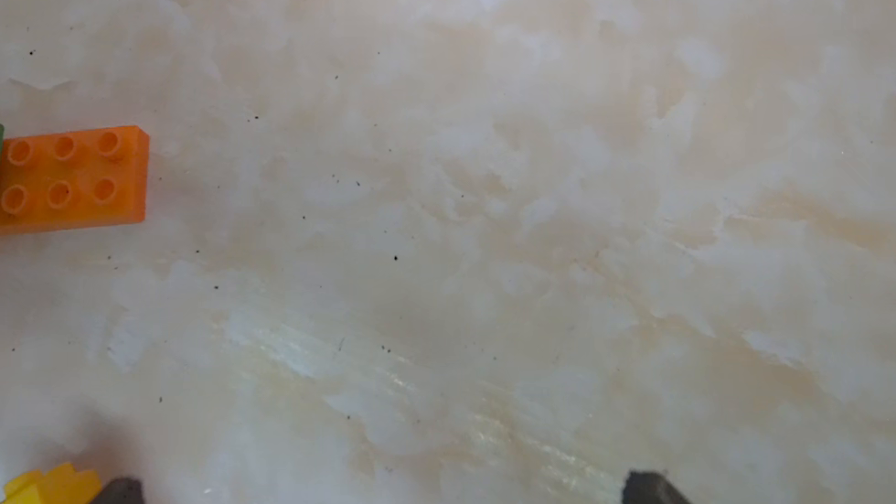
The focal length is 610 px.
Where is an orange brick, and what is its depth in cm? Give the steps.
Pixel: (71, 177)
Endpoints: (48, 135), (57, 229)
Apparent size = √((57 - 48)² + (229 - 135)²) = 94 px
Physical size ≈ 3.1 cm
Depth = focal length · physical size / apparent size = 610 · 3.1 / 94 = 20.1 cm
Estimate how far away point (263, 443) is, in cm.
19.4
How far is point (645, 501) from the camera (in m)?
0.092
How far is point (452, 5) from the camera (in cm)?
23.9
